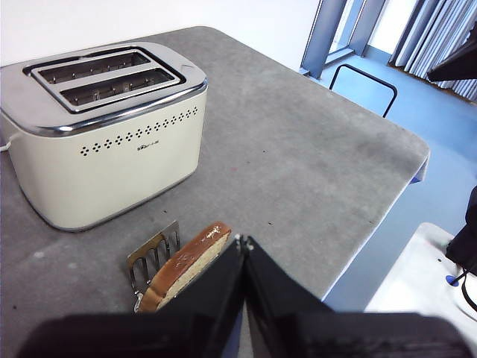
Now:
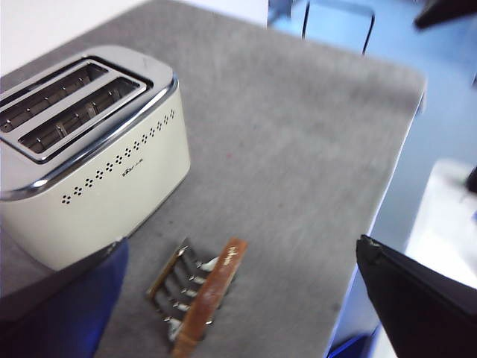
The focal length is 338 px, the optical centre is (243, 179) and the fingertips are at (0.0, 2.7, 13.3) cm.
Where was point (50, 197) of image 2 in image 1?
[72, 143]
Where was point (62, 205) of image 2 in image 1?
[79, 155]
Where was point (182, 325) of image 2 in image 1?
[152, 280]
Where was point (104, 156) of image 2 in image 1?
[127, 125]
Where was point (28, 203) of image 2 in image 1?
[52, 143]
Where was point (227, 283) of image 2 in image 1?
[204, 253]
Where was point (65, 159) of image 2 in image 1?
[93, 117]
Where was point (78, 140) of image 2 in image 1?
[109, 105]
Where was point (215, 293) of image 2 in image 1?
[191, 257]
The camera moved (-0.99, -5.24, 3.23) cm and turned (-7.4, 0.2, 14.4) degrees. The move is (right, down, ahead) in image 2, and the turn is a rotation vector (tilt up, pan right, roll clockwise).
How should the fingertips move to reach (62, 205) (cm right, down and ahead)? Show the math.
Same point in image 1: (79, 155)
Lens distortion: small
With the camera's turn undone = (79, 155) rotated by (7.4, -0.2, -14.4) degrees = (70, 153)
Disparity in y = 153 - 205 = -52 px
Pixels from centre = 153 - 179 = -26 px
Depth = (focal length · move down - pixels from centre · move ahead) / disparity = (338 · (-5.24) - (-26) · 3.23) / (-52) = (-1771.12 - (-83.98)) / (-52) = -1687.14 / (-52) = 32.4 cm
Right of the camera = (x - centre x) · depth / focal length = (62 - 243) · 32.4 / 338 = -17.4 cm
Down from the camera = (y - centre y) · depth / focal length = (205 - 179) · 32.4 / 338 = 2.5 cm
Offset = (right, down, depth) - fingertips = (-17.4, 2.5, 32.4) - (0.0, 2.7, 13.3) = (-17.4, -0.2, 19.1) cm
Would closing now pinch that exact spot? no
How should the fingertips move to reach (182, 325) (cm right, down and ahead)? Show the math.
Same point in image 1: (152, 280)
Lens distortion: small
With the camera's turn undone = (152, 280) rotated by (7.4, -0.2, -14.4) degrees = (176, 253)
Disparity in y = 253 - 325 = -72 px
Pixels from centre = 253 - 179 = 74 px
Depth = (focal length · move down - pixels from centre · move ahead) / disparity = (338 · (-5.24) - 74 · 3.23) / (-72) = (-1771.12 - 239.02) / (-72) = -2010.14 / (-72) = 27.9 cm
Right of the camera = (x - centre x) · depth / focal length = (182 - 243) · 27.9 / 338 = -5.0 cm
Down from the camera = (y - centre y) · depth / focal length = (325 - 179) · 27.9 / 338 = 12.1 cm
Offset = (right, down, depth) - fingertips = (-5.0, 12.1, 27.9) - (0.0, 2.7, 13.3) = (-5.0, 9.4, 14.6) cm
Would closing now pinch that exact spot? no
